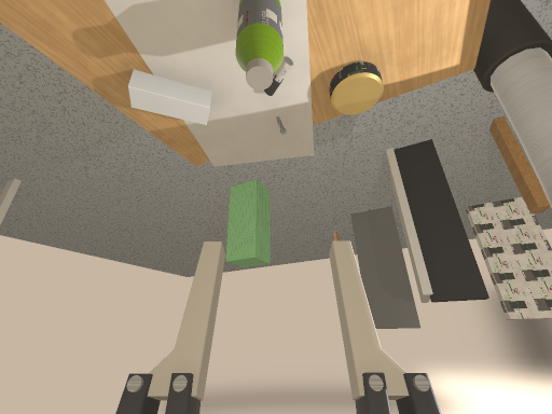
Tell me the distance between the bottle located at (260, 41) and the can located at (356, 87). approx 19.9 cm
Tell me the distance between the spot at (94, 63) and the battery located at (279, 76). approx 29.1 cm
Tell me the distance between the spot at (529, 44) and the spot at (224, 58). approx 44.6 cm
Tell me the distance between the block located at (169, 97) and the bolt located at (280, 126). approx 21.1 cm
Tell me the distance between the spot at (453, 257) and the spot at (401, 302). approx 111.4 cm
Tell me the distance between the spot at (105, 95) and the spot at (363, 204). approx 260.4 cm
